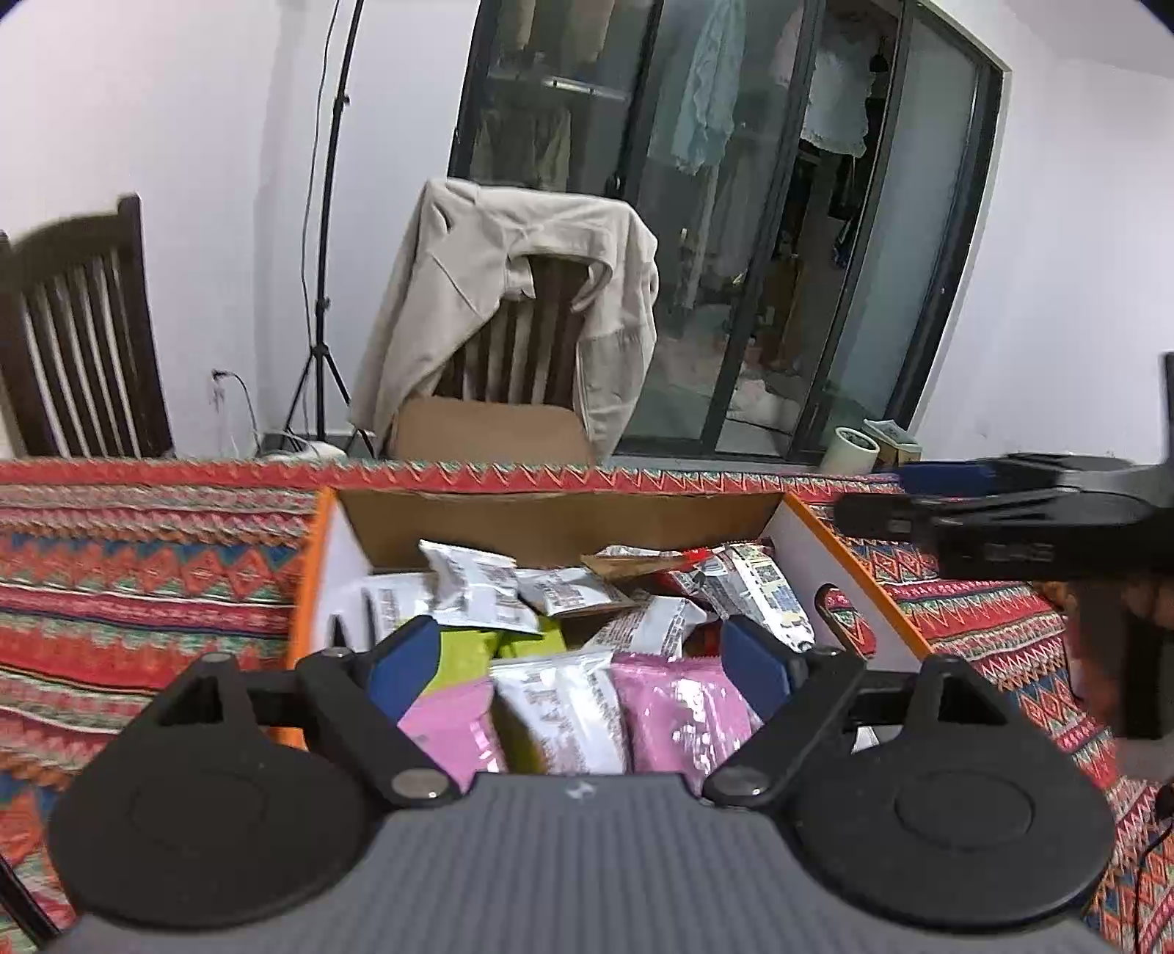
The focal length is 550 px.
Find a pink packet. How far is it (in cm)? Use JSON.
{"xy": [450, 723], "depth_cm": 21.6}
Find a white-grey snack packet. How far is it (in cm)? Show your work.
Position in the image: (569, 591)
Opposite edges: (520, 594), (619, 589)
Size in pixels = sqrt((619 - 520)^2 + (594 - 589)^2) = 99 px
True size ≈ 6.1 cm
Depth = focal length * true size / size in pixels = 550 * 6.1 / 99 = 33.9 cm
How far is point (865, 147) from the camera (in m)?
2.246
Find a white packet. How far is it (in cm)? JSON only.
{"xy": [564, 700], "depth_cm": 24.3}
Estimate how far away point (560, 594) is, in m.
0.320
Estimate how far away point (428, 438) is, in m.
0.962
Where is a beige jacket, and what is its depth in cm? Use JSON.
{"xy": [470, 236], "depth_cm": 95.7}
